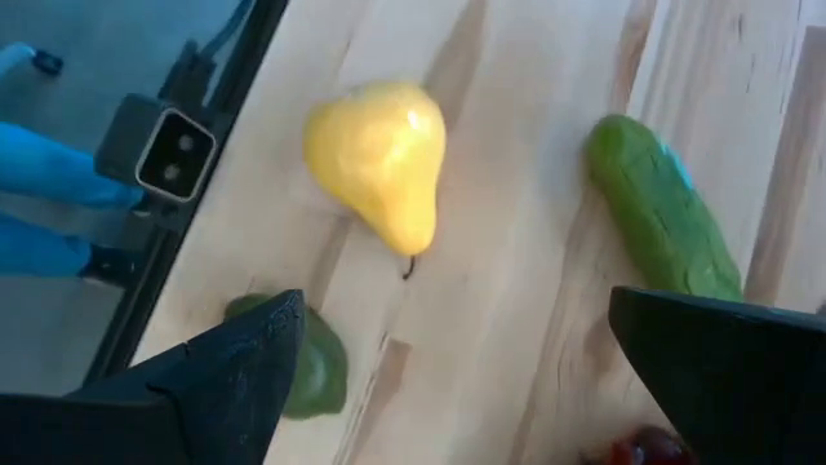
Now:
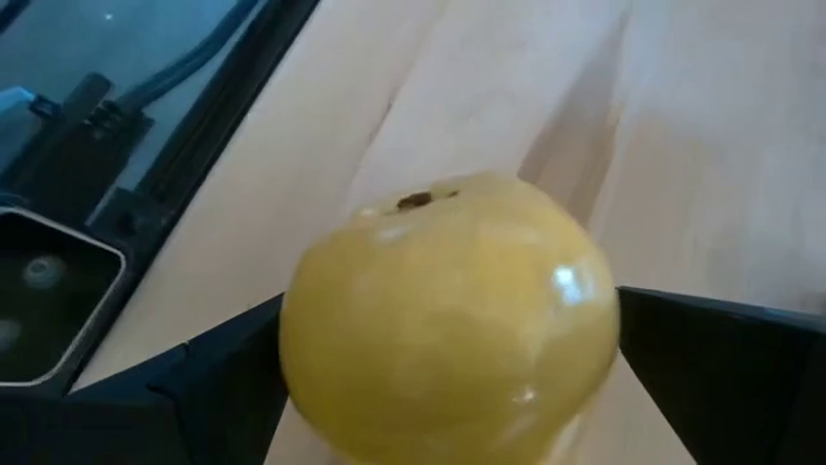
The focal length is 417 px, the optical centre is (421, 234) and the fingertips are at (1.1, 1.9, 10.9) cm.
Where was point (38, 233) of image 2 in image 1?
[182, 123]
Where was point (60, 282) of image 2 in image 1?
[191, 148]
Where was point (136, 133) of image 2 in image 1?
[209, 72]
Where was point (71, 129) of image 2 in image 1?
[184, 71]
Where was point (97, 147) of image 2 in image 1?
[195, 81]
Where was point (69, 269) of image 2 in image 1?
[194, 142]
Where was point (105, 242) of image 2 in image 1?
[207, 129]
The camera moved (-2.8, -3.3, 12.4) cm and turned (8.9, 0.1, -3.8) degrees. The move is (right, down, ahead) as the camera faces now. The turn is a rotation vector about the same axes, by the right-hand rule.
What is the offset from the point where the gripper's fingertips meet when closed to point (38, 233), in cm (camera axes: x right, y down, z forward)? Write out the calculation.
In image 1: (182, 123)
Lens distortion: small
Corrected for the turn = (182, 123) rotated by (-8.9, -0.1, 3.8) degrees = (194, 175)
Shift in x = 194 − 38 = 156 px
Pixels from centre = 194 − 421 = -227 px
Depth = (focal length × move right − pixels from centre × move ahead) / shift = (417 × (-2.8) − (-227) × 12.4) / 156 = (-1167.6 − (-2814.8)) / 156 = 1647.2 / 156 = 10.6 cm
Right of the camera ≈ -9.9 cm
Down from the camera ≈ 0.0 cm
Offset = (right, down, depth) − fingertips = (-9.9, 0.0, 10.6) − (1.1, 1.9, 10.9) = (-11.0, -1.9, -0.3) cm
If I closed now, would that point be between the fingertips? no
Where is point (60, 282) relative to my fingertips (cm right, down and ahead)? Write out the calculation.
In image 1: (191, 148)
Lens distortion: small
Corrected for the turn = (191, 148) rotated by (-8.9, -0.1, 3.8) degrees = (199, 199)
Shift in x = 199 − 60 = 139 px
Pixels from centre = 199 − 421 = -222 px
Depth = (focal length × move right − pixels from centre × move ahead) / shift = (417 × (-2.8) − (-222) × 12.4) / 139 = (-1167.6 − (-2752.8)) / 139 = 1585.2 / 139 = 11.4 cm
Right of the camera = (x − centre x) × depth / focal length = (60 − 421) × 11.4 / 417 = -9.9 cm
Down from the camera = (y − centre y) × depth / focal length = (282 − 234) × 11.4 / 417 = 1.3 cm
Offset = (right, down, depth) − fingertips = (-9.9, 1.3, 11.4) − (1.1, 1.9, 10.9) = (-11.0, -0.6, 0.5) cm
If I closed now, would that point be between the fingertips? no
